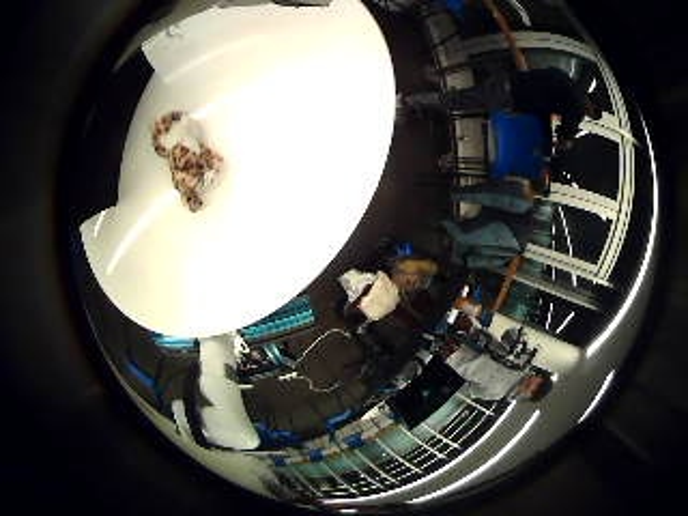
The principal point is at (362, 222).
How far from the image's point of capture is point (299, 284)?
333 mm

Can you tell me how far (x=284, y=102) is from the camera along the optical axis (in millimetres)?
232

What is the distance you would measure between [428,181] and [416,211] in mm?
382

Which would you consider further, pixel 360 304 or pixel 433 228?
pixel 433 228

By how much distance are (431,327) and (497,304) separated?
1841mm

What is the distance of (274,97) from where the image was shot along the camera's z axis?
0.718 ft

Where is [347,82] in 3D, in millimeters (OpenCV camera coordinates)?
(-35, -299, 281)

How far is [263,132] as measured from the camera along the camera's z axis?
23.0 cm

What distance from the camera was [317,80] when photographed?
0.813 ft

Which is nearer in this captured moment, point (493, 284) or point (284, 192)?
point (284, 192)

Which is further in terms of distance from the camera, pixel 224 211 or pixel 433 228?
pixel 433 228

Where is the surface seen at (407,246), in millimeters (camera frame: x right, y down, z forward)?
(334, 198, 1175)

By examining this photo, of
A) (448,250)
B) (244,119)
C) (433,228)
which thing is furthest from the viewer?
(448,250)

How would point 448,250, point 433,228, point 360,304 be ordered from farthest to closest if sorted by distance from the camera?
point 448,250 > point 433,228 > point 360,304

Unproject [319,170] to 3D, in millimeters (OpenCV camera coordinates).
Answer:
(-87, -98, 306)

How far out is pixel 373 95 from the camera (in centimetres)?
32.1

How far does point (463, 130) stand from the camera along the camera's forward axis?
5.963 ft

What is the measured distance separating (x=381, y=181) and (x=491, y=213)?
3.151 ft

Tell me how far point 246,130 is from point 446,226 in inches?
51.50

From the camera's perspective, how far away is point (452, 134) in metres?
1.736

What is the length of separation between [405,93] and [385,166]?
0.802 meters

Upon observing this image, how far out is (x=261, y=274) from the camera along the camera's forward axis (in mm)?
282

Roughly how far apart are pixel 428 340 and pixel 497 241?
2.589 ft
